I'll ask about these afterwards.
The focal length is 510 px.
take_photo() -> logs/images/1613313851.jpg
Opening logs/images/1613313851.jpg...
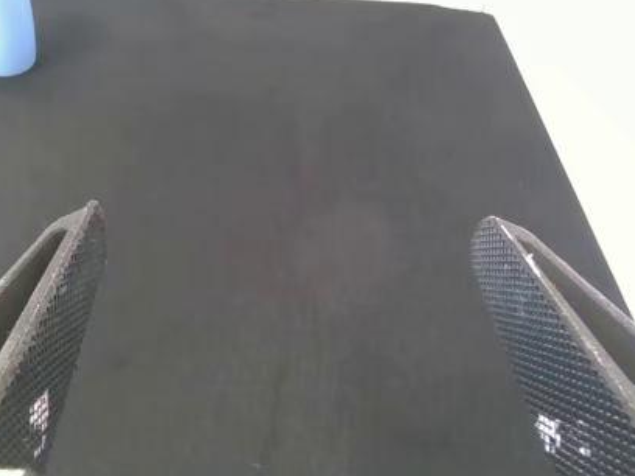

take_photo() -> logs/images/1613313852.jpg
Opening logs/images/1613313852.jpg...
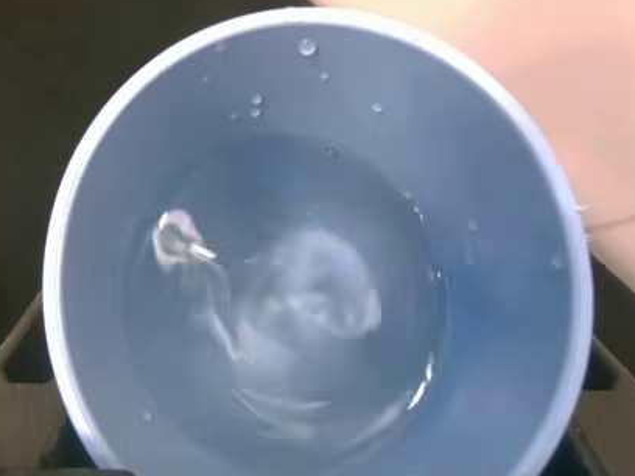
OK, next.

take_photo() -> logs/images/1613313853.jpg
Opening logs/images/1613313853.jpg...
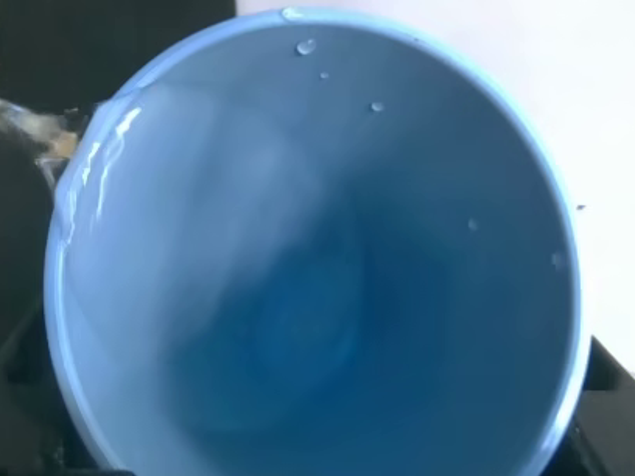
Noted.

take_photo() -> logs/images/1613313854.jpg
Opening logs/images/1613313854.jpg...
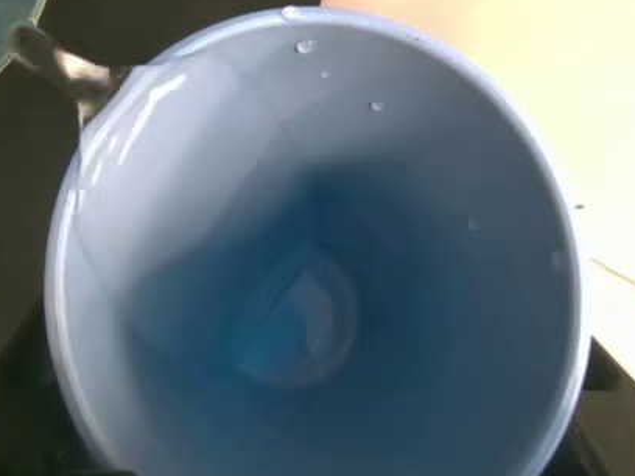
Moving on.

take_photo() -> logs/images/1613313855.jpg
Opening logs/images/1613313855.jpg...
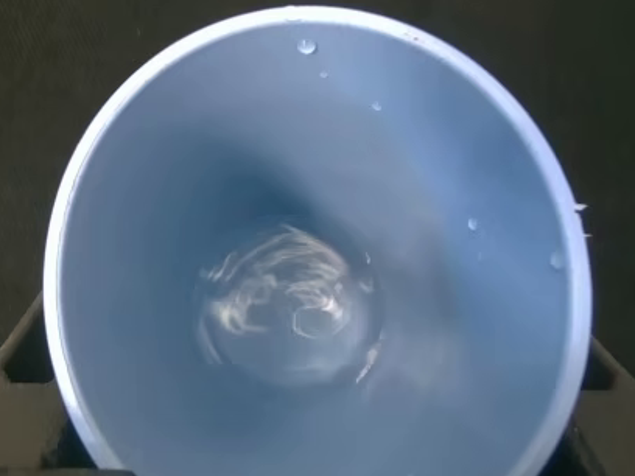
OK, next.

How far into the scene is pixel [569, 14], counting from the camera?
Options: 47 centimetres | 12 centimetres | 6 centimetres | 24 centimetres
24 centimetres
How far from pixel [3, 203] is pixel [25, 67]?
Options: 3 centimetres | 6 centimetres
6 centimetres
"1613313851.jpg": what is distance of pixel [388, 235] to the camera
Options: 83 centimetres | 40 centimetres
40 centimetres
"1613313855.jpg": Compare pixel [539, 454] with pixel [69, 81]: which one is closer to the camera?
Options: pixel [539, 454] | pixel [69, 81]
pixel [539, 454]
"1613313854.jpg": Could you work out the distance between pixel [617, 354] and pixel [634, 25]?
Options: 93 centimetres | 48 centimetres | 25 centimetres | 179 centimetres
25 centimetres
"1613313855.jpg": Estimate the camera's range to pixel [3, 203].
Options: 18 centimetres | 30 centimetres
18 centimetres
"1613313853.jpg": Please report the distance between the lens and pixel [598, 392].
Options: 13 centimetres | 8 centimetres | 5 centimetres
8 centimetres
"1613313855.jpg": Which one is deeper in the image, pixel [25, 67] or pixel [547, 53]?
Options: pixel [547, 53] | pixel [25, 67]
pixel [547, 53]
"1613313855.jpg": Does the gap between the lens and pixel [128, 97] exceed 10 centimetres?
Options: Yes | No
No
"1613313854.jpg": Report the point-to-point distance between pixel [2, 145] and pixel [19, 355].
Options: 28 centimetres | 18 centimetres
18 centimetres
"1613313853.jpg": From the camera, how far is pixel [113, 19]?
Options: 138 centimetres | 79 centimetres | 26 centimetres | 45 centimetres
26 centimetres
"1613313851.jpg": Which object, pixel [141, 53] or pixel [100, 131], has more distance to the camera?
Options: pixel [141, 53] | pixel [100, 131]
pixel [141, 53]
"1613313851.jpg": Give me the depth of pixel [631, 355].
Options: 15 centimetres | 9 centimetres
9 centimetres
